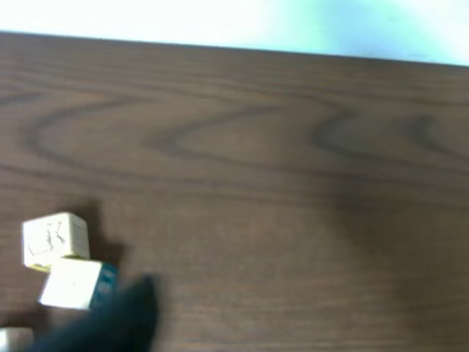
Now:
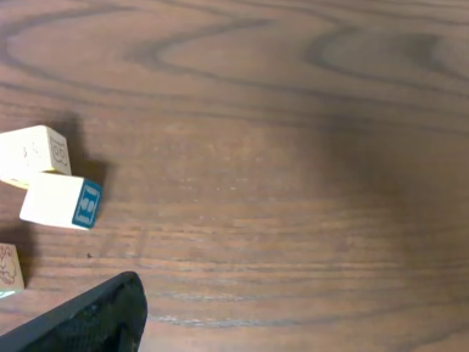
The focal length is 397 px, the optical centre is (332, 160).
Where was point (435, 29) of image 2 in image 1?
[429, 110]
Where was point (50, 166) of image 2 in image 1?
[71, 250]
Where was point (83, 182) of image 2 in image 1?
[101, 265]
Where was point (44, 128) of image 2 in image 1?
[67, 214]
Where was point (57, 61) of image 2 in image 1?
[82, 150]
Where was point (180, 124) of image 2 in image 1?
[193, 207]
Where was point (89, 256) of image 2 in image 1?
hidden
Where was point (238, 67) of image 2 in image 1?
[247, 151]
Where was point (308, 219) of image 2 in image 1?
[314, 297]
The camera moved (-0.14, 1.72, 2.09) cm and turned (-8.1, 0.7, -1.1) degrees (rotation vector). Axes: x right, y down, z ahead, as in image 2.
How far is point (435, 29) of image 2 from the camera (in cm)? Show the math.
In image 1: (429, 110)
Lens distortion: small
Corrected for the turn = (429, 110) rotated by (8.1, -0.7, 1.1) degrees = (428, 54)
Disparity in y = 54 − 29 = 25 px
Pixels from centre = 54 − 160 = -106 px
Depth = (focal length × move down − pixels from centre × move ahead) ÷ disparity = (397 × 1.72 − (-106) × 2.09) ÷ 25 = (682.84 − (-221.54)) ÷ 25 = 904.38 ÷ 25 = 36.2 cm
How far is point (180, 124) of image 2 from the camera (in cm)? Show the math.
In image 1: (193, 207)
Lens distortion: small
Corrected for the turn = (193, 207) rotated by (8.1, -0.7, 1.1) degrees = (188, 148)
Disparity in y = 148 − 124 = 24 px
Pixels from centre = 148 − 160 = -12 px
Depth = (focal length × move down − pixels from centre × move ahead) ÷ disparity = (397 × 1.72 − (-12) × 2.09) ÷ 24 = (682.84 − (-25.08)) ÷ 24 = 707.92 ÷ 24 = 29.5 cm
